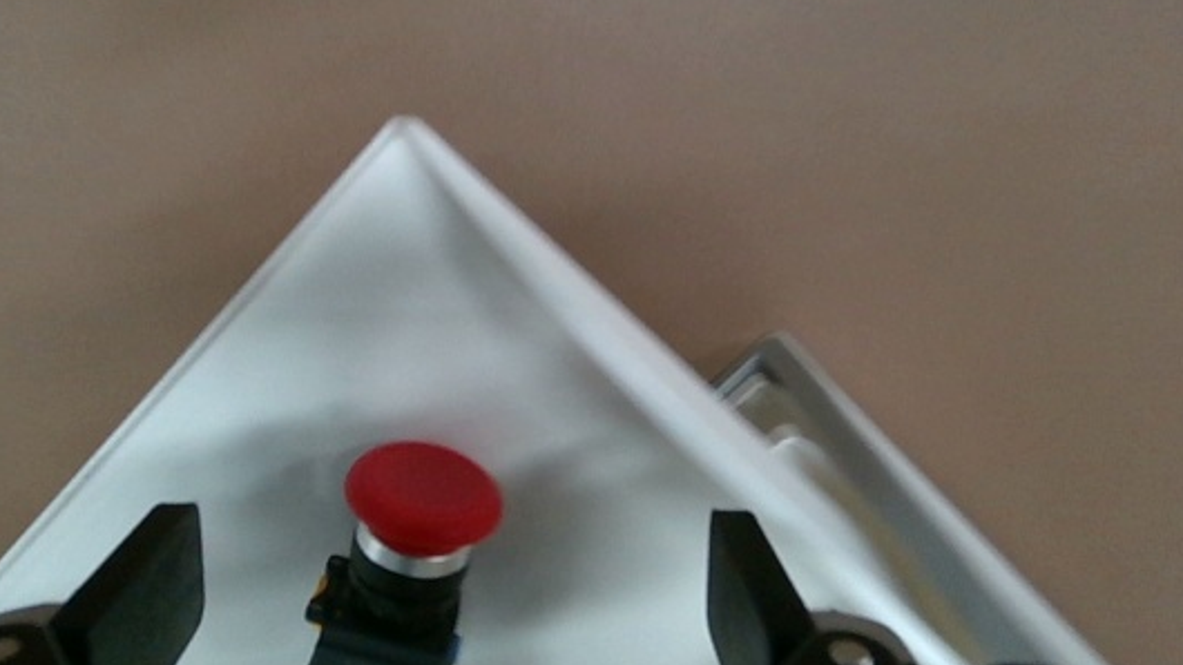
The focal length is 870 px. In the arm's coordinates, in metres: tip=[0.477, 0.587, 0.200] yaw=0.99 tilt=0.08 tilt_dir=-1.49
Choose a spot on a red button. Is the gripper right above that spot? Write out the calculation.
Red button: at (422, 494)
Spot straight below the gripper: (490, 415)
Gap right in the image ≈ -0.015 m
Gap up in the image ≈ -0.012 m
Image right, in the arm's axes = (cos(yaw), sin(yaw)) = (cos(0.99), sin(0.99)) = (0.549, 0.836)
Image up, in the arm's axes = (-sin(yaw), cos(yaw)) = (-0.836, 0.549)
Move = gap right × image right + gap up × image up = -0.015 × (0.549, 0.836) + (-0.012) × (-0.836, 0.549) = (0.002, -0.019) m
New position = tip + move = (0.477, 0.587) + (0.002, -0.019) = (0.479, 0.568) m
Distance to move = √(0.002² + (-0.019)²) = 0.019 m
Lined up (within 0.02 m)? 0.019 < 0.02, so yes
